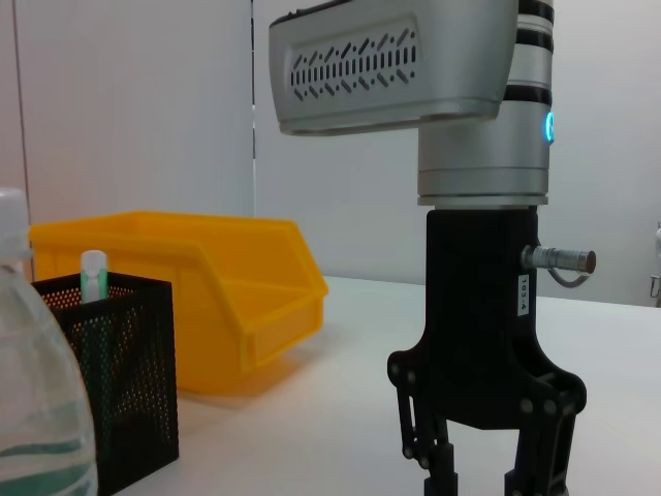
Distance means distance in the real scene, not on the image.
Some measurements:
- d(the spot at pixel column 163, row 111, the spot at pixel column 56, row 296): 15 in.
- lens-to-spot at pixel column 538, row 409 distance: 9 in.
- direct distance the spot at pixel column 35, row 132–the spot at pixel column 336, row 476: 16 in.
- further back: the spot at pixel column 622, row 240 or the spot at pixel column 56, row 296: The spot at pixel column 622, row 240.
